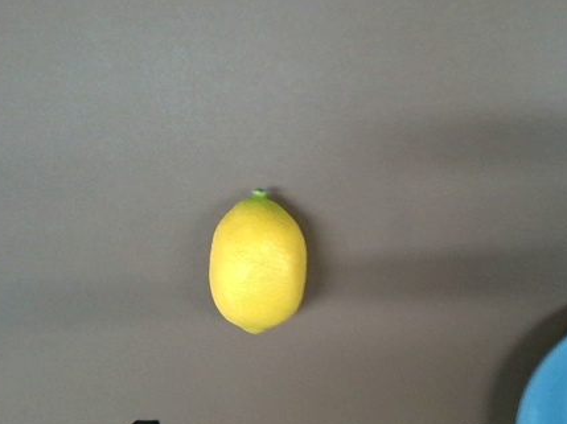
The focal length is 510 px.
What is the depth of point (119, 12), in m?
0.329
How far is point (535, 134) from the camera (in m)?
0.342
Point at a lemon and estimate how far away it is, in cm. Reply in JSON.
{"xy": [257, 258], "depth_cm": 31.3}
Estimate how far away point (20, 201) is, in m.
0.366
